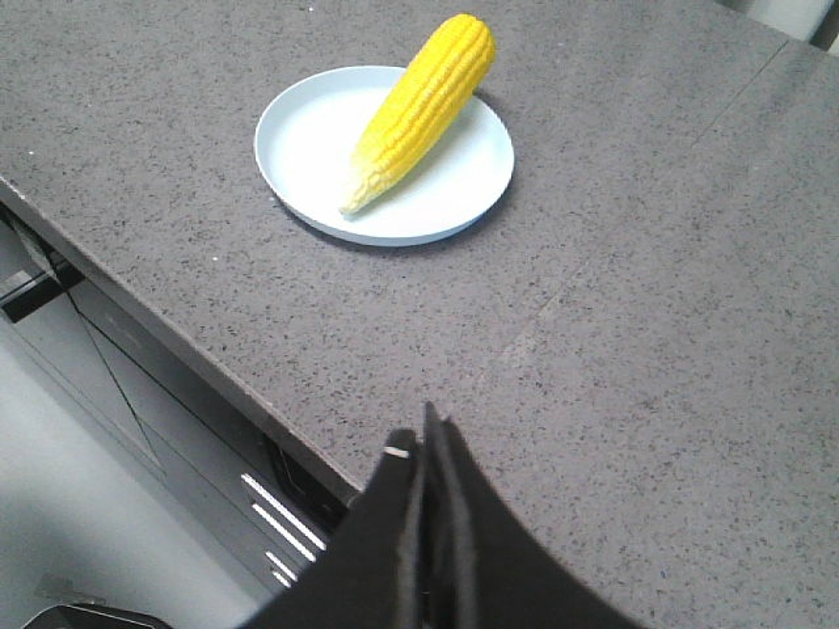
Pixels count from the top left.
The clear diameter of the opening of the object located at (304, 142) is 18 centimetres.
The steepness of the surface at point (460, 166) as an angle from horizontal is 5°.
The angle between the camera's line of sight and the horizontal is 54°.
